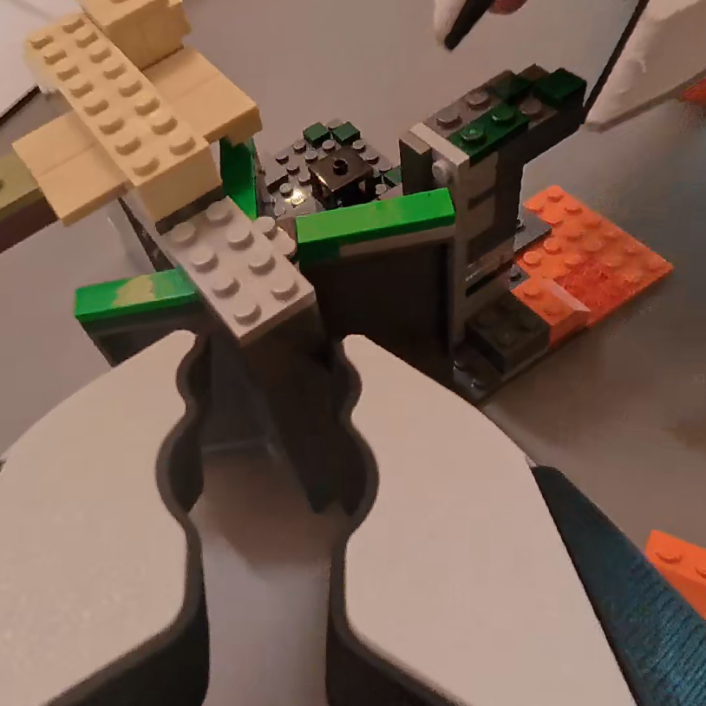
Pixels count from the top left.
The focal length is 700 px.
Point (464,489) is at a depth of 9.1 centimetres.
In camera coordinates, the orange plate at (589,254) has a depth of 22.6 centimetres.
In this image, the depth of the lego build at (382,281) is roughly 15.7 centimetres.
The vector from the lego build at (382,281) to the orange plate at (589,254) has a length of 9.6 centimetres.
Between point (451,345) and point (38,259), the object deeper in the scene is point (38,259).
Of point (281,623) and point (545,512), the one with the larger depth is point (281,623).
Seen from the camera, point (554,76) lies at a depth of 16.4 centimetres.
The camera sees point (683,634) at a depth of 7.4 centimetres.
